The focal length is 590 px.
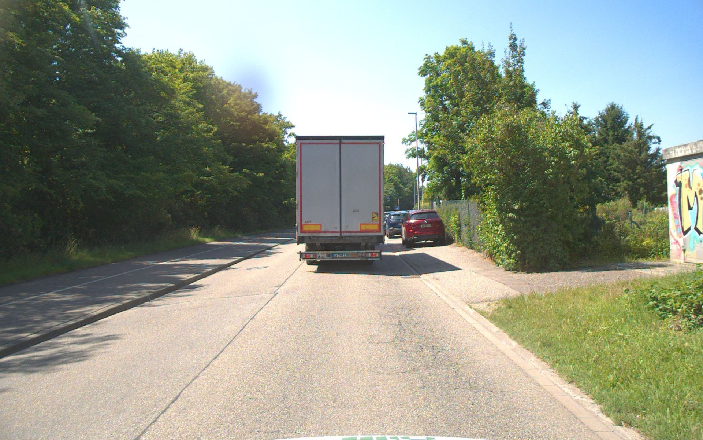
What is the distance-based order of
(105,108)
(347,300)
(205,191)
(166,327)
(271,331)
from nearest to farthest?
(271,331) < (166,327) < (347,300) < (105,108) < (205,191)

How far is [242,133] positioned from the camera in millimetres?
53485

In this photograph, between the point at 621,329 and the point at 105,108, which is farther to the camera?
the point at 105,108

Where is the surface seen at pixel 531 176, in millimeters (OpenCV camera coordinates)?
(4315, -947, 14609)

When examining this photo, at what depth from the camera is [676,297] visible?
721 cm

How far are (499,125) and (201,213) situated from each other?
3568cm

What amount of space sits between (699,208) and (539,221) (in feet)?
11.4

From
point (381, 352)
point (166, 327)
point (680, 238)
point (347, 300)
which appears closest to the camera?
point (381, 352)

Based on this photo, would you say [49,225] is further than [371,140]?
Yes

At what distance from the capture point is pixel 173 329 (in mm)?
8846

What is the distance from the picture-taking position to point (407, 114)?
41.3 m

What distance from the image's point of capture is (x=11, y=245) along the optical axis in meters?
21.1

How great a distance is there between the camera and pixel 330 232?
1655 cm

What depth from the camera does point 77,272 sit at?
744 inches

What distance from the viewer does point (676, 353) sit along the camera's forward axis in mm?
5750

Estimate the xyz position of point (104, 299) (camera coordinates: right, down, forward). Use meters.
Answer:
(-5.34, 1.68, 12.52)

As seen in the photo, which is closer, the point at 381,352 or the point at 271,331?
the point at 381,352

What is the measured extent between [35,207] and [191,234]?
533 inches

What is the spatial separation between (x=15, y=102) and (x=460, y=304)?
12790mm

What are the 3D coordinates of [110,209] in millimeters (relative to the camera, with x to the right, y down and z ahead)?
(-11932, -321, 28617)

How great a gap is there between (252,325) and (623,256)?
11380 mm

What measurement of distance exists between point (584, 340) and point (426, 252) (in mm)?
17166

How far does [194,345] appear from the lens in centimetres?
733
